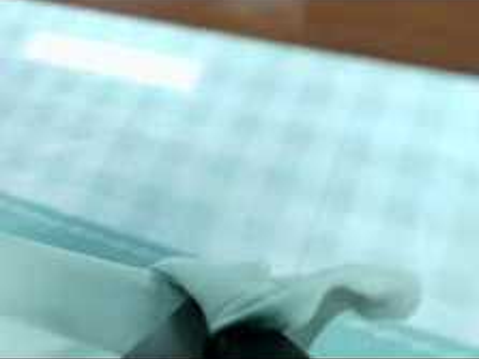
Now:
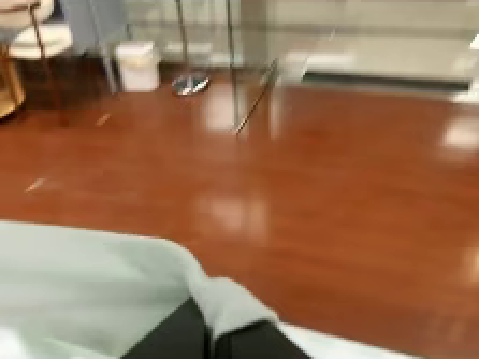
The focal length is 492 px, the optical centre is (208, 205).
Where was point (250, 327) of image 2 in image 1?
on the gripper
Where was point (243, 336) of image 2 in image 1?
on the gripper
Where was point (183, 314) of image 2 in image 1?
on the gripper
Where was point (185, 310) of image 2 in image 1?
on the gripper
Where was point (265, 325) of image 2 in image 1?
on the gripper
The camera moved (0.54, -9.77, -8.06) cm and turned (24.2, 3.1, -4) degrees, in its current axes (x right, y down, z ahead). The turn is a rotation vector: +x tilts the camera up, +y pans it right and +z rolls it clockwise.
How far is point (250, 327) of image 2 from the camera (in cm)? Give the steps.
Match in image 1: it moves with the camera, so can't triangulate
Estimated depth ≈ 15.1 cm
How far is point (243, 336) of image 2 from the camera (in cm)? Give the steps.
Match in image 1: it moves with the camera, so can't triangulate
Estimated depth ≈ 14.5 cm
